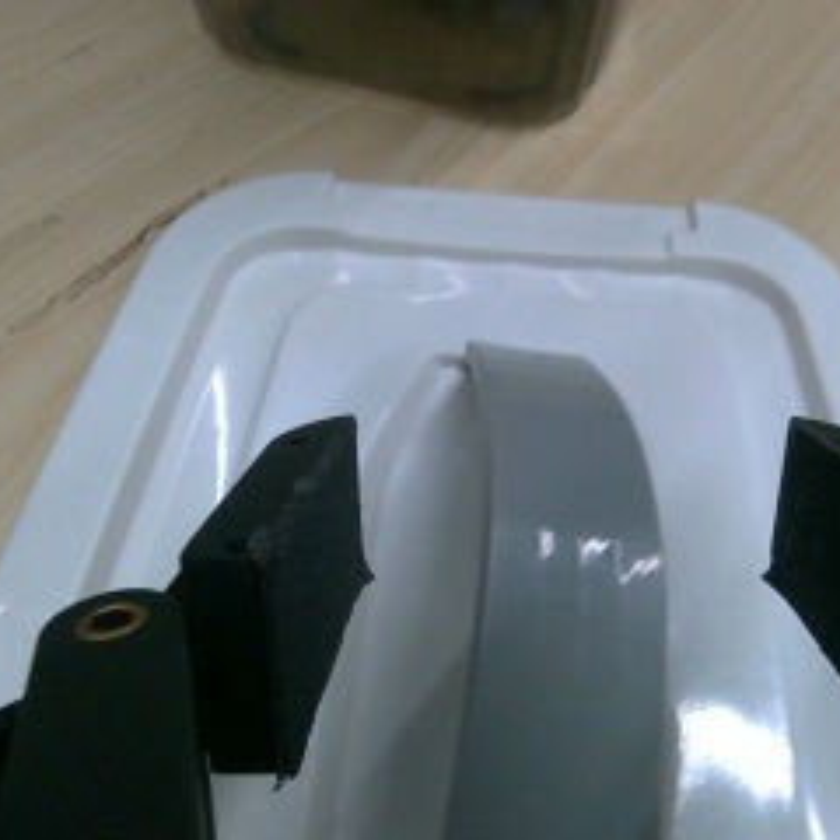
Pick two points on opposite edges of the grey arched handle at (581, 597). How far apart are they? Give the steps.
Actual span: about 2.6 cm
Endpoints: (479, 592), (668, 602)
Span in pixels = sqrt((668 - 479)^2 + (602 - 592)^2) = 189 px
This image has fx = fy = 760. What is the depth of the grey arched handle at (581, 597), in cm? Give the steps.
Depth = focal length * actual span / span in pixels = 760 * 2.6 / 189 = 10.5 cm
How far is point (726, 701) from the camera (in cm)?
13.0
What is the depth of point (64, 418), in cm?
15.0
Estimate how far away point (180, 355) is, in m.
0.160
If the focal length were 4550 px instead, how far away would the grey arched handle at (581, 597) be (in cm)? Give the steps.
Depth = focal length * actual span / span in pixels = 4550 * 2.6 / 189 = 62.6 cm
